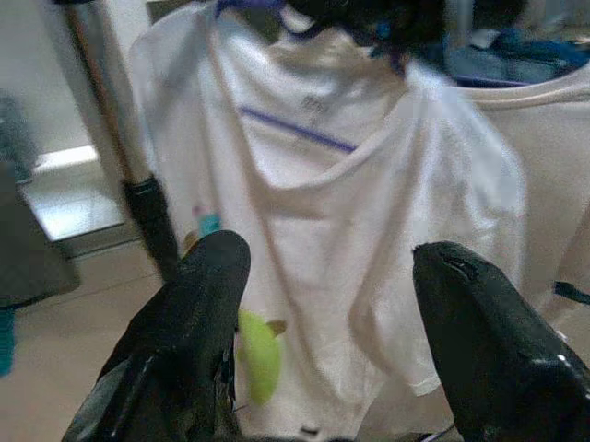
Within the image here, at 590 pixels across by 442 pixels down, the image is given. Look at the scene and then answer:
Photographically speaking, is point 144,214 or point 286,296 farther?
point 286,296

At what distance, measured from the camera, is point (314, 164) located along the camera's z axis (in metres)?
0.330

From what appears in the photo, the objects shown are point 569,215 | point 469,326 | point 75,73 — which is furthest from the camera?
point 569,215

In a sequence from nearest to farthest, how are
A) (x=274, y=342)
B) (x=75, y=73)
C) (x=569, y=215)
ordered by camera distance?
(x=75, y=73), (x=569, y=215), (x=274, y=342)

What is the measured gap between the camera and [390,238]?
1.079ft

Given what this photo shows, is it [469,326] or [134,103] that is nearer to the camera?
[469,326]

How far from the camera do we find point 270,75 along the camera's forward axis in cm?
30.3

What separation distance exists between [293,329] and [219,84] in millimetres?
308

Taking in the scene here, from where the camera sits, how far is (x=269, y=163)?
13.38 inches

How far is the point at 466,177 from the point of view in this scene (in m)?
0.274

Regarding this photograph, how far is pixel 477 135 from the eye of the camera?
259 millimetres

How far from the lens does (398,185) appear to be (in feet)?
0.987

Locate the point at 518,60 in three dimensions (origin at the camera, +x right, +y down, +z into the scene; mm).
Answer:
(252, -182, 423)

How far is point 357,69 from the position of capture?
0.280m

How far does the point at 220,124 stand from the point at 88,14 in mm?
146

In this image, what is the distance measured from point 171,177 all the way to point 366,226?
210mm

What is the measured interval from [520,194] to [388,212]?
9.9cm

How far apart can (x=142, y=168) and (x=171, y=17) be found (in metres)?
0.133

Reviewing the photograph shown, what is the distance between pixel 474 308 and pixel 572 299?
1.445ft

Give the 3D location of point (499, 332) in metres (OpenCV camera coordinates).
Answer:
(0.034, 0.019, 0.064)

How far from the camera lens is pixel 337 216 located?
13.66 inches

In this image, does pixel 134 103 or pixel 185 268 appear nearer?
pixel 185 268

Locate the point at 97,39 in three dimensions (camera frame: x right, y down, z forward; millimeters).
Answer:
(-113, -102, 209)
